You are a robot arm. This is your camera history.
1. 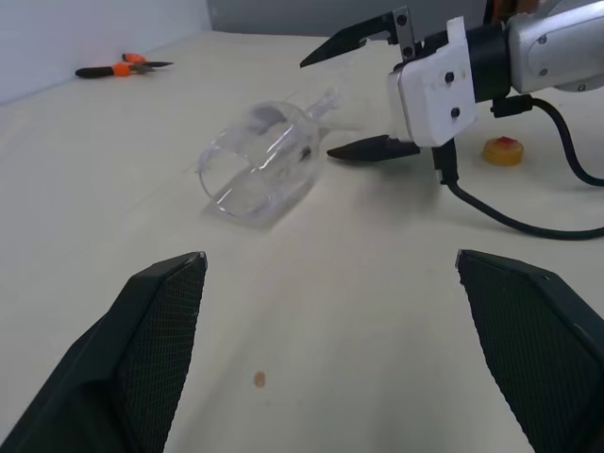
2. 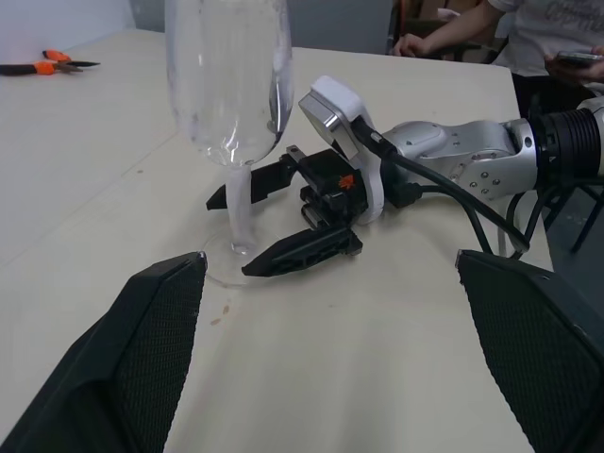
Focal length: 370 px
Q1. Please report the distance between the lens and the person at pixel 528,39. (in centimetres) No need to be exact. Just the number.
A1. 97

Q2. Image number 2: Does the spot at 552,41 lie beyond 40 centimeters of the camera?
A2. yes

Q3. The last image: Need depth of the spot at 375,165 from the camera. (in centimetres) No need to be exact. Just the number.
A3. 26

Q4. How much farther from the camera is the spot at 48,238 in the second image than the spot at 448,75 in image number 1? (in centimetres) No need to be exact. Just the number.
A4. 10

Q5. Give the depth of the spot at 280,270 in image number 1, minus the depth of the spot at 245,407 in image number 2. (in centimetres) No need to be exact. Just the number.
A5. 4

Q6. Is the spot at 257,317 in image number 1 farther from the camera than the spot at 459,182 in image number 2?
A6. no

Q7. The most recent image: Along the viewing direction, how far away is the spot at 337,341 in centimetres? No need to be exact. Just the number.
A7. 23

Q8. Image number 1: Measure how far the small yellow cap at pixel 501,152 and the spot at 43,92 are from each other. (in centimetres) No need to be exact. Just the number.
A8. 68

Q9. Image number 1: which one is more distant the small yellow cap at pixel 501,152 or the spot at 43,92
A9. spot at 43,92

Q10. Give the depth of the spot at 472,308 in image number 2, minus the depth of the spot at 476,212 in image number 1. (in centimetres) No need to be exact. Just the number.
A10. -17

